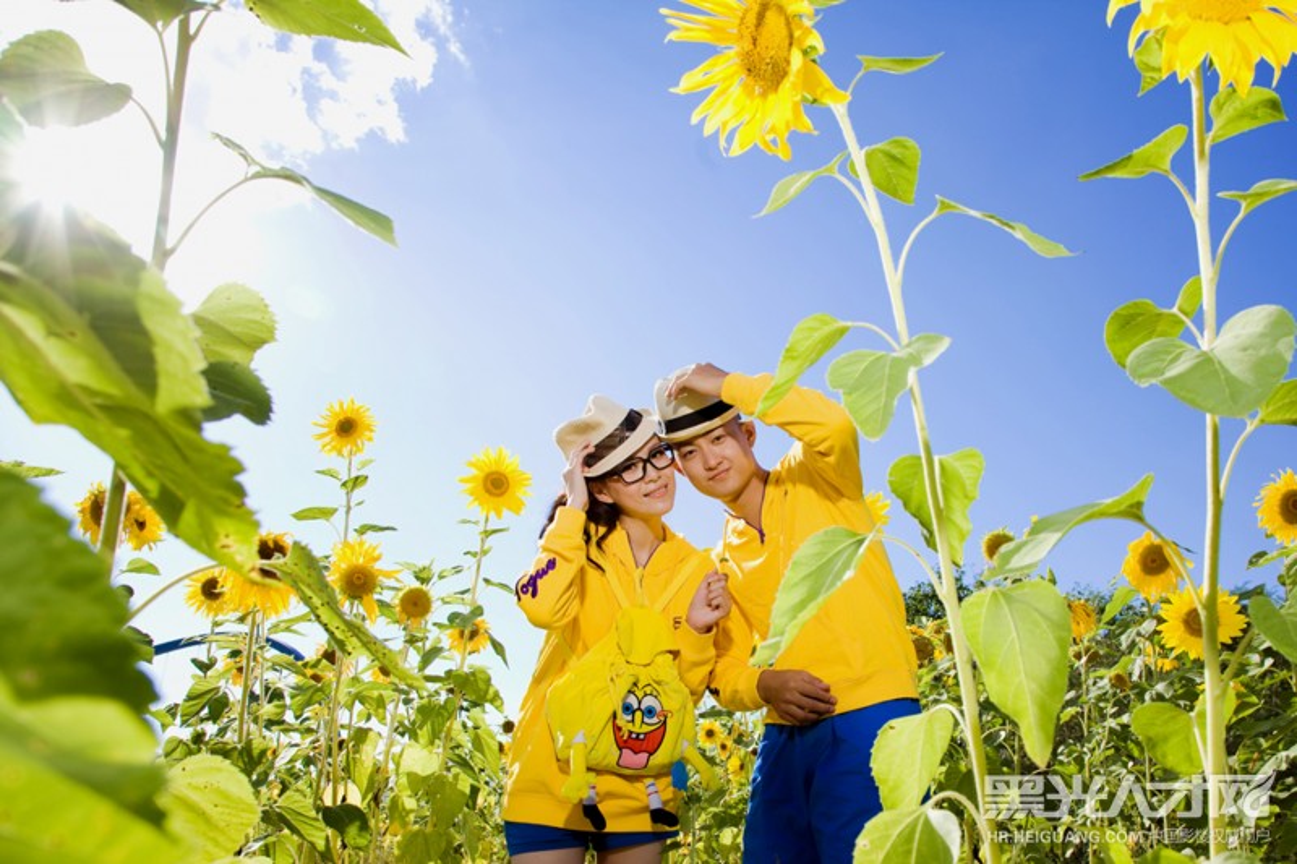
> Compute the depth of the green leaf near [1023, 655] in camera coordinates.
(a) 159 centimeters (b) 107 centimeters
(a) 159 centimeters
> Tell me: the young woman or the sunflower stem near [934, 493], which is nearer the camera?
(a) the sunflower stem (b) the young woman
(a) the sunflower stem
> Give the depth of the spot at pixel [766, 59] relative to the camera.
(a) 471 centimeters (b) 303 centimeters (c) 196 centimeters
(c) 196 centimeters
> Looking at this photo, what's the depth of the yellow backpack?
(a) 443 centimeters (b) 277 centimeters
(b) 277 centimeters
> Which one is more distant from the lens: the blue denim shorts near [573, 838] or the spot at pixel [1028, 660]?
(a) the blue denim shorts near [573, 838] (b) the spot at pixel [1028, 660]
(a) the blue denim shorts near [573, 838]
